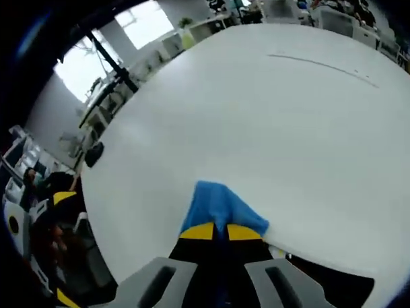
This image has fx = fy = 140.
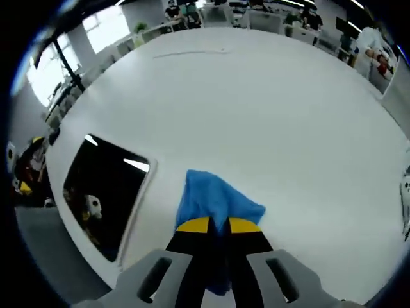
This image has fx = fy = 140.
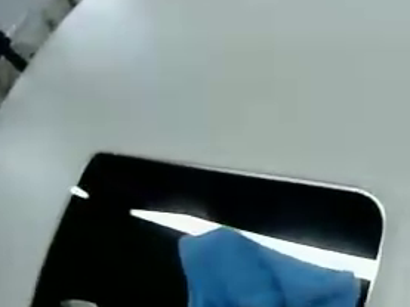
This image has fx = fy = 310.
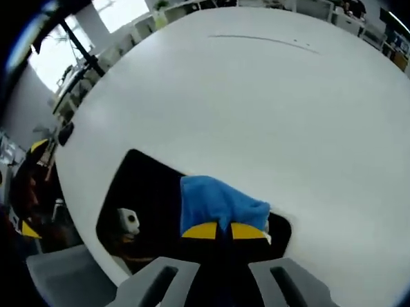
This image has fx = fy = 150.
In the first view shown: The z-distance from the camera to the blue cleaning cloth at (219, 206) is 10.8cm.
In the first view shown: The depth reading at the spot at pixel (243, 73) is 25.9cm.
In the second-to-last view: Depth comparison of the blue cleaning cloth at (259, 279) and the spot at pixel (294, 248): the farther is the spot at pixel (294, 248).
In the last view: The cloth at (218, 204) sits 10.9cm from the camera.
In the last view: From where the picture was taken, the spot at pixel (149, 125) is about 21.0cm away.
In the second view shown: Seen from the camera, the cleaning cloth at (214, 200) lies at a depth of 11.0cm.
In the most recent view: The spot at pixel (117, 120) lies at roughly 24.8cm from the camera.
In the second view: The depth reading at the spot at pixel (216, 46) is 35.8cm.
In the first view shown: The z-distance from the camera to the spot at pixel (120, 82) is 62.3cm.
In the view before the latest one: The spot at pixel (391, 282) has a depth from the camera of 10.6cm.
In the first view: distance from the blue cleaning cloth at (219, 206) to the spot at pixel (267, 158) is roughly 7.9cm
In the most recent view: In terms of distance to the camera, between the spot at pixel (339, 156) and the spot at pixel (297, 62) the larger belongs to the spot at pixel (297, 62).
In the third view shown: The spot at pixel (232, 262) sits 11.4cm from the camera.
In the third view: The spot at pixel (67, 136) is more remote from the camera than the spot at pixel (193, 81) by 6.8cm.
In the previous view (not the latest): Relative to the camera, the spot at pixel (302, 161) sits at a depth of 16.0cm.
